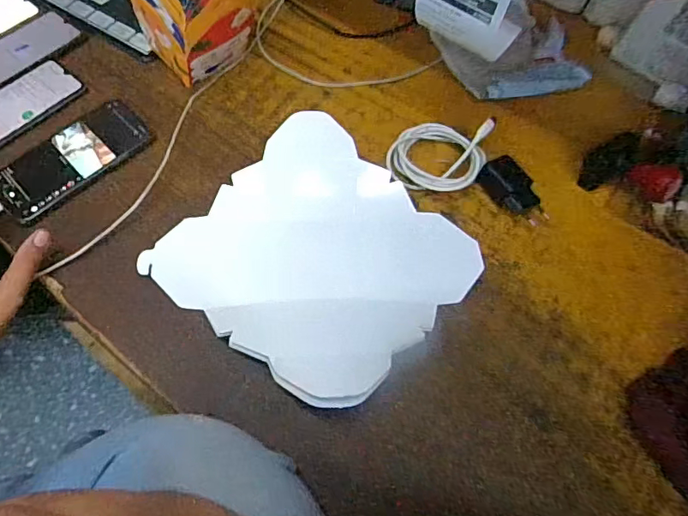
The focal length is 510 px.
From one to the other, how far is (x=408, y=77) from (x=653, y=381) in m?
0.391

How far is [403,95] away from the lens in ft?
2.008

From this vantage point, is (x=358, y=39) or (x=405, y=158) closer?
(x=405, y=158)

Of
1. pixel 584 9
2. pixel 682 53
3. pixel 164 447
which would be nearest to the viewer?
pixel 164 447

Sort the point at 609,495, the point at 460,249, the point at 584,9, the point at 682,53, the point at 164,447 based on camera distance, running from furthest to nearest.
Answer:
the point at 584,9 → the point at 682,53 → the point at 460,249 → the point at 609,495 → the point at 164,447

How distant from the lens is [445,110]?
1.979 ft

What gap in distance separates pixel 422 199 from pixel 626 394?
23.6cm

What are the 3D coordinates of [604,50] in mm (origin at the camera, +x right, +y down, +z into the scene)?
(318, -263, 666)

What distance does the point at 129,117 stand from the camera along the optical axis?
0.527 metres

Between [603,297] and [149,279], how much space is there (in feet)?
1.391

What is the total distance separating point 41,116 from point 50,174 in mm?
89

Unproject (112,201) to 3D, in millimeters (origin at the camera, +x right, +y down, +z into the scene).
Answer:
(-239, -58, 487)

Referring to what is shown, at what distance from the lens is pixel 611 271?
0.532m

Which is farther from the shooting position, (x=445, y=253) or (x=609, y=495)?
(x=445, y=253)

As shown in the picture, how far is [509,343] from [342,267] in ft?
0.534

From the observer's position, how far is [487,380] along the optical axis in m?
0.480

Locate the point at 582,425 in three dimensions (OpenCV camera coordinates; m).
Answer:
(0.186, 0.130, 0.471)

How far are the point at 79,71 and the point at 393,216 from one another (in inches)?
16.17

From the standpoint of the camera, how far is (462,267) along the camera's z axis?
0.517 m

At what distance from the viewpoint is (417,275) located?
0.520 metres

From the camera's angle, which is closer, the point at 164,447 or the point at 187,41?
the point at 164,447

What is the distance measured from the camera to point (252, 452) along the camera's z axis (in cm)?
36.0

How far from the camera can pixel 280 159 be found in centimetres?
51.0
